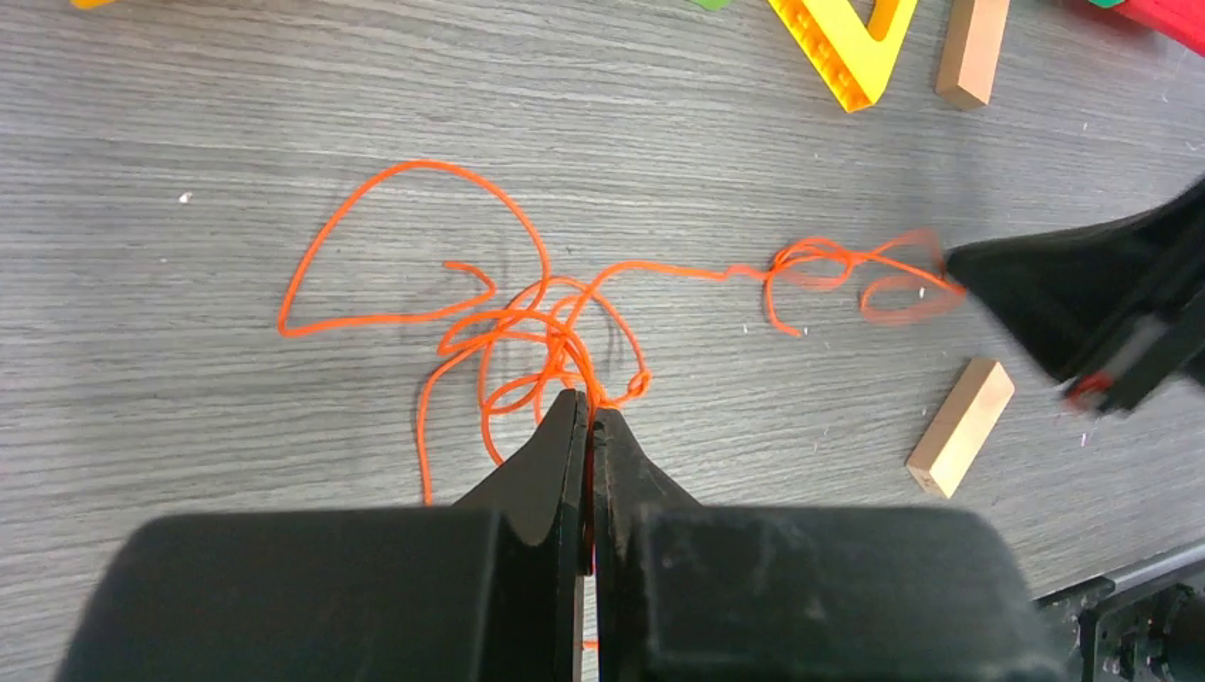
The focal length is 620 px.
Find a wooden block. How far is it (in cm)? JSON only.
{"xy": [951, 441], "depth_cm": 30.9}
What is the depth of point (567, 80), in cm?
22.0
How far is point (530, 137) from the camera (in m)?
0.216
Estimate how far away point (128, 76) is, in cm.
16.5
